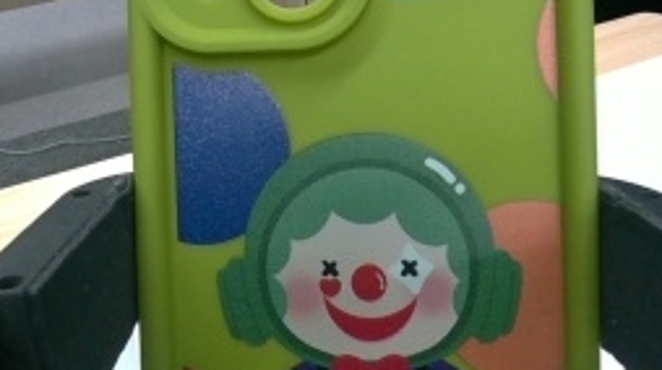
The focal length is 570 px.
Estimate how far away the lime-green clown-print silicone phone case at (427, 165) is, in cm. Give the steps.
Real span ≈ 6.8 cm
Opposite edges: (135, 170), (594, 163)
Apparent span = √((594 - 135)² + (170 - 163)²) = 459 px
Distance from the camera = focal length · real span / apparent span = 570 · 6.8 / 459 = 8.4 cm
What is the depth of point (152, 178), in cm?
8.5
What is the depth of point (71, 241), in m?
0.072
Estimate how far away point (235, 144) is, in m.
0.086
